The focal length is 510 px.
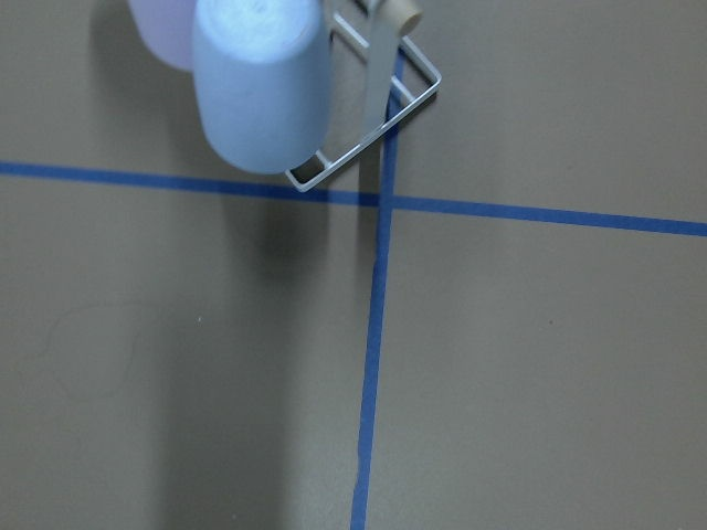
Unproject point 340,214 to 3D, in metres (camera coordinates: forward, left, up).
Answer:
(0.351, 0.009, 0.033)

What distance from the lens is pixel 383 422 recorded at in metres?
0.348

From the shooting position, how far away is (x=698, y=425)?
35.3 cm

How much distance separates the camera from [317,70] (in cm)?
23.8

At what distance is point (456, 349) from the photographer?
350 millimetres

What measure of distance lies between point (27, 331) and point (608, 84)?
43.6cm

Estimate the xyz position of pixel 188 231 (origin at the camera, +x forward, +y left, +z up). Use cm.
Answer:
(34.8, 11.3, 2.2)

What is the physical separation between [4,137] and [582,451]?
451mm

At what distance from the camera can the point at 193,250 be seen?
347mm

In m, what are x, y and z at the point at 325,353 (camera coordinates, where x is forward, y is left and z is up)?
(0.348, 0.019, -0.062)

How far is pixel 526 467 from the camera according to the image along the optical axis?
13.76 inches

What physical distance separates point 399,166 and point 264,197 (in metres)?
0.095

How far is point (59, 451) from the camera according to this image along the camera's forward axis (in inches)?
13.47

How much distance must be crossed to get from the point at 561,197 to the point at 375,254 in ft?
0.448

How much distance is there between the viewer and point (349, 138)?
1.157 ft

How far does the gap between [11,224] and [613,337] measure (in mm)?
420

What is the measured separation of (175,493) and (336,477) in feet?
0.358

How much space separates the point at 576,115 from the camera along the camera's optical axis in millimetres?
357
